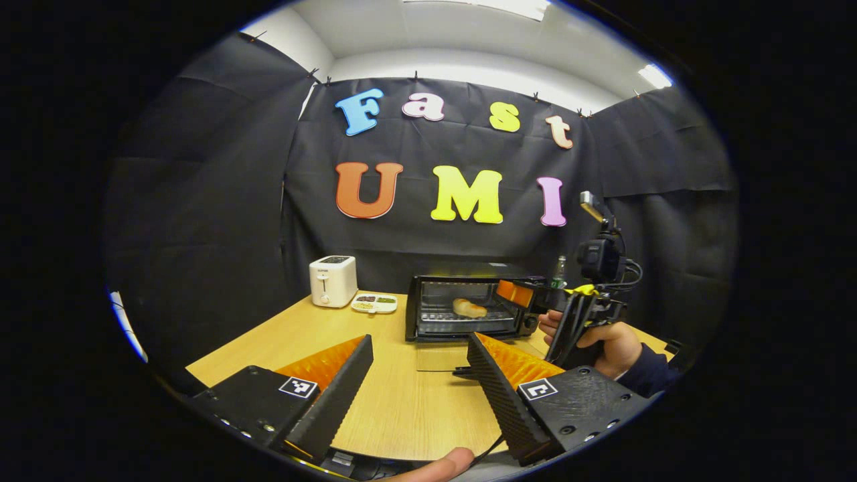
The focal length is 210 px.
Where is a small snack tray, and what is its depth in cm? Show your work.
Location: (374, 303)
Opposite edges: (350, 303), (398, 303)
Span in the image = 398 - 350 = 48 px
Physical span ~ 15.3 cm
Depth = focal length * physical span / span in the image = 210 * 15.3 / 48 = 66.9 cm
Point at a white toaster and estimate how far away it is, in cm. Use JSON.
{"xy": [333, 280], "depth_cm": 58.7}
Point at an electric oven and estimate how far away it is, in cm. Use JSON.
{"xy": [469, 307], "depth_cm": 48.4}
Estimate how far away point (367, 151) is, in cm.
89.0
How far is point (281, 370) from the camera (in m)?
0.076
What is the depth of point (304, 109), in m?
0.777
